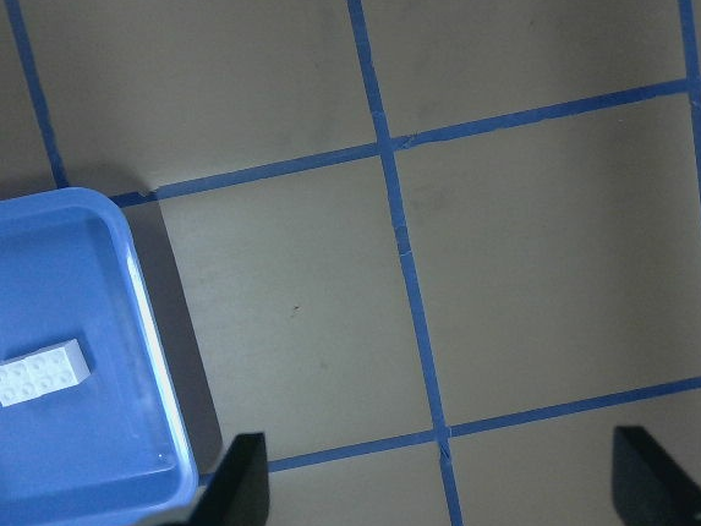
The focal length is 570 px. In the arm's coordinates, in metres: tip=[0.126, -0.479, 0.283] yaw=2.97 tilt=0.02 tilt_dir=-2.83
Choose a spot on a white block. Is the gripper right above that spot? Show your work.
White block: at (53, 368)
Where the gripper would land: (404, 273)
Error right in the picture ≈ -0.269 m
Error up in the picture ≈ -0.062 m
Picture right, in the arm's axes = (cos(yaw), sin(yaw)) = (cos(2.97), sin(2.97)) = (-0.985, 0.171)
Picture up, in the arm's axes = (-sin(yaw), cos(yaw)) = (-0.171, -0.985)
Move = error right × picture right + error up × picture up = -0.269 × (-0.985, 0.171) + (-0.062) × (-0.171, -0.985) = (0.276, 0.015) m
Target = tip + move = (0.126, -0.479) + (0.276, 0.015) = (0.402, -0.464) m
Distance to move = √(0.276² + 0.015²) = 0.276 m
Lined up (within 0.02 m)? 0.276 ≥ 0.02, so no
